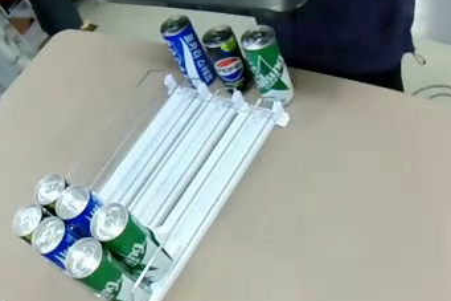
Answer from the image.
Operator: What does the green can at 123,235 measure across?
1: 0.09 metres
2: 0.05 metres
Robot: 2
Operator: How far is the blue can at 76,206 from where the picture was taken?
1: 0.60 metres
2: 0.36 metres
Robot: 1
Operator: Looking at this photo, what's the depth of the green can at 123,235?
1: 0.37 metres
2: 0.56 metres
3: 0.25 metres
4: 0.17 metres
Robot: 2
